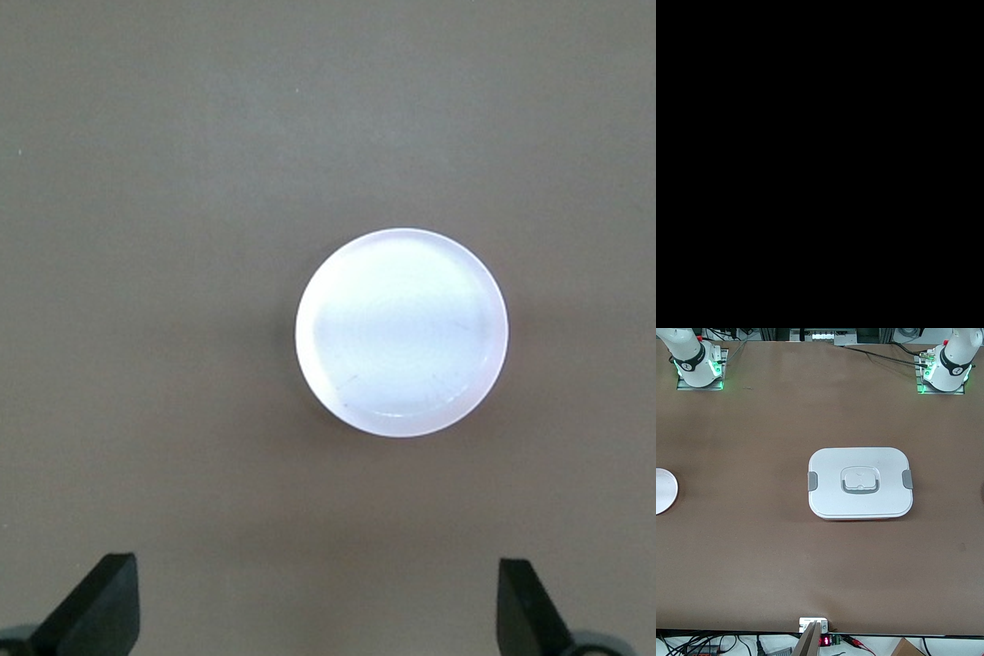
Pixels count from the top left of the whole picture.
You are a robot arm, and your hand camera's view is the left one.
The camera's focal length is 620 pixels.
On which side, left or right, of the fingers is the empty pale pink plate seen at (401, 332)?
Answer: That's right.
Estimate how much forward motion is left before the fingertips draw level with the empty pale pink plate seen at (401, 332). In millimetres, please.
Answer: The empty pale pink plate seen at (401, 332) is 387 mm ahead.
